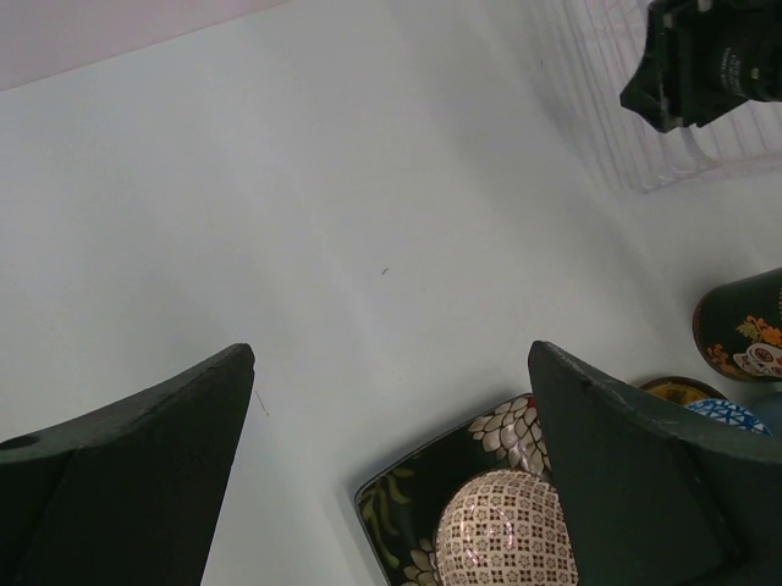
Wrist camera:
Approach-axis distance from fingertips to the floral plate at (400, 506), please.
about 3.2 centimeters
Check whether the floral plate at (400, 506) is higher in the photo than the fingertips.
no
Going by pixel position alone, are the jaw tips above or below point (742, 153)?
below
